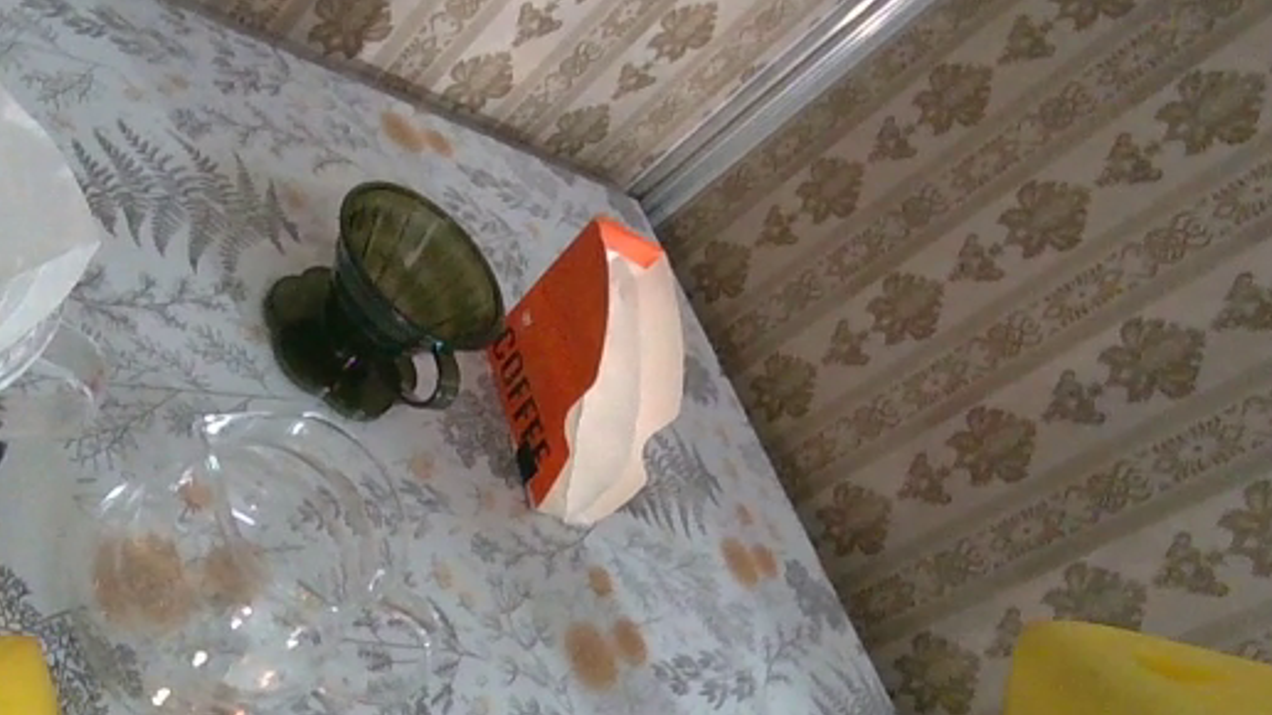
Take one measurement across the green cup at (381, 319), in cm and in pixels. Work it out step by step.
Actual span ≈ 12.1 cm
Edge pixels: (320, 395), (459, 225)
Span in the image = sqrt((459 - 320)^2 + (395 - 225)^2) = 220 px
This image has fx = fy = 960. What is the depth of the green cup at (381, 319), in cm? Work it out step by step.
Depth = focal length * actual span / span in the image = 960 * 12.1 / 220 = 52.8 cm
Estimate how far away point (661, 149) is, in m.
1.007
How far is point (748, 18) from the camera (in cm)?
88.6
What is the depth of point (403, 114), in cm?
75.2
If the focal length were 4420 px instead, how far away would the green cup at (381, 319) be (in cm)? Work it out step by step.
Depth = focal length * actual span / span in the image = 4420 * 12.1 / 220 = 243.1 cm
